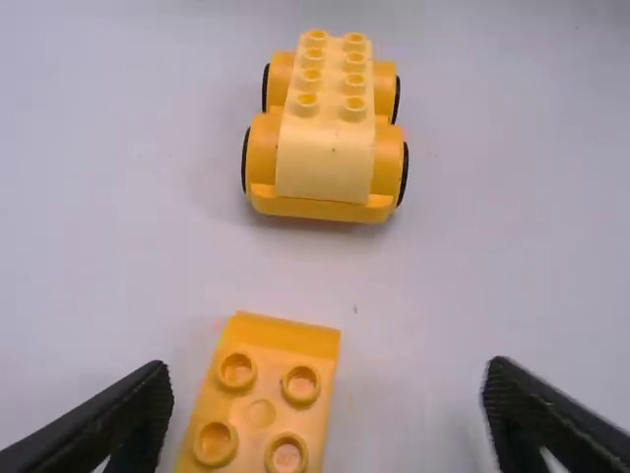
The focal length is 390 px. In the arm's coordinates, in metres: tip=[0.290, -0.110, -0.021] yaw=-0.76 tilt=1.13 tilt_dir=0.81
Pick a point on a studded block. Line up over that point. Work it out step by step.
Studded block: pixel (260, 403)
Where the gripper would land: (325, 381)
Gap right in the picture ~ -0.016 m
Gap up in the picture ~ -0.005 m
Picture right, in the arm's axes = (cos(yaw), sin(yaw)) = (cos(-0.76), sin(-0.76)) = (0.725, -0.689)
Picture up, in the arm's axes = (-sin(yaw), cos(yaw)) = (0.689, 0.725)
Move = gap right * picture right + gap up * picture up = -0.016 * (0.725, -0.689) + (-0.005) * (0.689, 0.725) = (-0.015, 0.007) m
New position = tip + move = (0.290, -0.110) + (-0.015, 0.007) = (0.275, -0.103) m
Distance to move = sqrt((-0.015)**2 + 0.007**2) = 0.017 m
Lined up before the move (within 0.02 m)? 0.017 < 0.02, so yes
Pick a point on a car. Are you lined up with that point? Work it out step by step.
Car: pixel (327, 147)
Where the gripper would land: (325, 381)
Gap right in the picture ~ 0.001 m
Gap up in the picture ~ 0.070 m
Picture right, in the arm's axes = (cos(yaw), sin(yaw)) = (cos(-0.76), sin(-0.76)) = (0.725, -0.689)
Picture up, in the arm's axes = (-sin(yaw), cos(yaw)) = (0.689, 0.725)
Move = gap right * picture right + gap up * picture up = 0.001 * (0.725, -0.689) + 0.070 * (0.689, 0.725) = (0.049, 0.050) m
New position = tip + move = (0.290, -0.110) + (0.049, 0.050) = (0.339, -0.060) m
Distance to move = sqrt(0.049**2 + 0.050**2) = 0.070 m
Lined up (within 0.02 m)? 0.070 >= 0.02, so no
